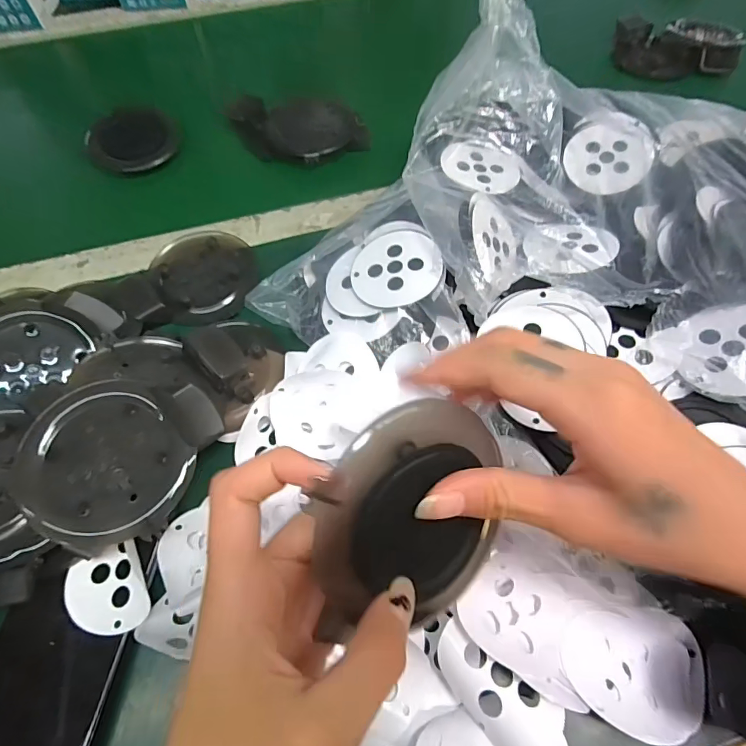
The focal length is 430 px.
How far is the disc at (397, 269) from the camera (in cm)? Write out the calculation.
Edge pixels: (351, 269), (444, 269)
True size ≈ 6.2 cm
Size in pixels = 444 - 351 = 93 px
Distance = focal length · true size / size in pixels = 430 · 6.2 / 93 = 28.7 cm
